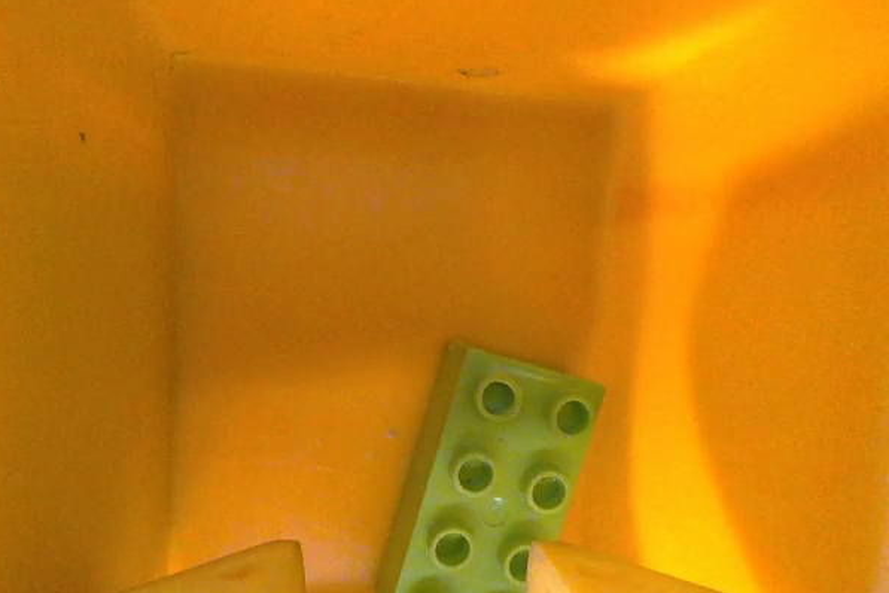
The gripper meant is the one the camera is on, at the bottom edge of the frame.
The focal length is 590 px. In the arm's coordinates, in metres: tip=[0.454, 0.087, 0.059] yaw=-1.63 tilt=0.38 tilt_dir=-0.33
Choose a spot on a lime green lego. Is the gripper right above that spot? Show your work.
Lime green lego: pixel (495, 492)
Where the gripper would land: (399, 501)
Gap right in the picture ≈ 0.019 m
Gap up in the picture ≈ 0.003 m
Picture right, in the arm's axes = (cos(yaw), sin(yaw)) = (cos(-1.63), sin(-1.63)) = (-0.059, -0.998)
Picture up, in the arm's axes = (-sin(yaw), cos(yaw)) = (0.998, -0.059)
Move = gap right × picture right + gap up × picture up = 0.019 × (-0.059, -0.998) + 0.003 × (0.998, -0.059) = (0.002, -0.019) m
Target = tip + move = (0.454, 0.087) + (0.002, -0.019) = (0.456, 0.068) m
Length of the move = √(0.002² + (-0.019)²) = 0.019 m
Lined up (within 0.02 m)? 0.019 < 0.02, so yes
